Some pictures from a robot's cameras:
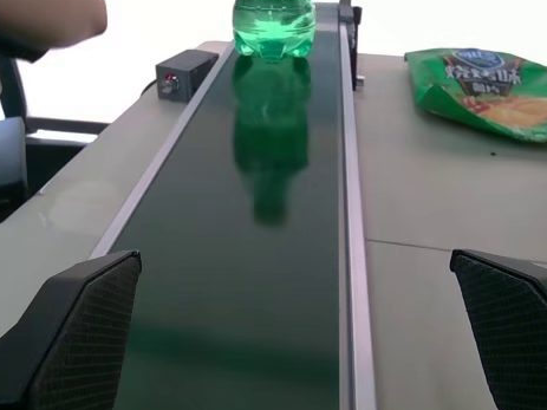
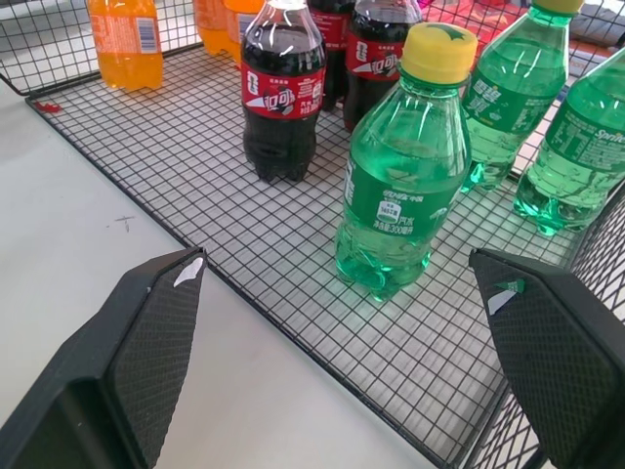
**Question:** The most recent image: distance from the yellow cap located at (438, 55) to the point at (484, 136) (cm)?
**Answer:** around 16.2 cm

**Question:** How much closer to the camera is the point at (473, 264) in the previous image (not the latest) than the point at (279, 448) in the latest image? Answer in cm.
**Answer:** 10.2 cm

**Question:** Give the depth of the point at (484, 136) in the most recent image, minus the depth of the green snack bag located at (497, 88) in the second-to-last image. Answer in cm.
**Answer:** -14.8 cm

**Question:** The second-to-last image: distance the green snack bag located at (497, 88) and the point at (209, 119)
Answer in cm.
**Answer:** around 30.7 cm

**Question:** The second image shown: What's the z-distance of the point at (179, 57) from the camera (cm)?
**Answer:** around 47.7 cm

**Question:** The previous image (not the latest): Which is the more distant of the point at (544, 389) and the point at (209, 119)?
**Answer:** the point at (209, 119)

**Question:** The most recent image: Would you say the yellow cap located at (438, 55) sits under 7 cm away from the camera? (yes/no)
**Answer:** no

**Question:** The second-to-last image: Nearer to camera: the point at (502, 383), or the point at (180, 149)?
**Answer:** the point at (502, 383)

